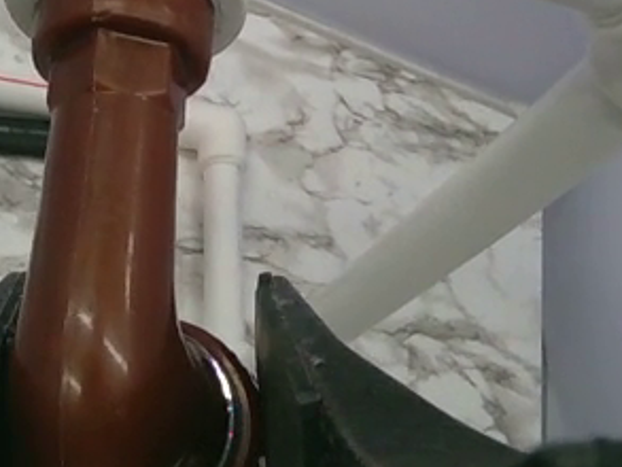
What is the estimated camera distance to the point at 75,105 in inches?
4.31

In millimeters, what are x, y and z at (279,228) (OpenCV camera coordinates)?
(-23, -4, 579)

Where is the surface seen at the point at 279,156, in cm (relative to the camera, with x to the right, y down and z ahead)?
(-2.4, -5.6, 60.7)

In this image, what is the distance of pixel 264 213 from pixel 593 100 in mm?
380

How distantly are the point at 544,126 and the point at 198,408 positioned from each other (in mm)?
151

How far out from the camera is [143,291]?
0.102 metres

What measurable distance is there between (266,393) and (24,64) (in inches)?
19.37

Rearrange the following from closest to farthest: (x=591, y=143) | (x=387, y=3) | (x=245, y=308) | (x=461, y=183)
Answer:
(x=591, y=143), (x=461, y=183), (x=245, y=308), (x=387, y=3)

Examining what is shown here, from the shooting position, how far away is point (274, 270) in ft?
1.848

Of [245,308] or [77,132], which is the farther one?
[245,308]

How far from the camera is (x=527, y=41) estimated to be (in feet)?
2.275

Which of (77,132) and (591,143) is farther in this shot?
(591,143)

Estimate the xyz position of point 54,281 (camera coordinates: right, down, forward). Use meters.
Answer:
(-0.032, 0.006, 0.100)

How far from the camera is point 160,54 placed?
0.371ft

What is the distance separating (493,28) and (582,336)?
0.248 metres

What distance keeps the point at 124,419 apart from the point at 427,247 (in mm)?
204

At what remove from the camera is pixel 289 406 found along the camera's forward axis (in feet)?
0.290

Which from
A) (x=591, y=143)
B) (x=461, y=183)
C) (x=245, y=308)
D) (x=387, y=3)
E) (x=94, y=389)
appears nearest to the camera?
(x=94, y=389)

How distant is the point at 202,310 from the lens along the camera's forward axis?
515 mm

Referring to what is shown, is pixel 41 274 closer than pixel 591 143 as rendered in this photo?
Yes

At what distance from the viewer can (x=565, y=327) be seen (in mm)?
672

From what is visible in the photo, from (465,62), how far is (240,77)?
0.206 m

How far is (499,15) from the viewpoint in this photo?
67.4 cm
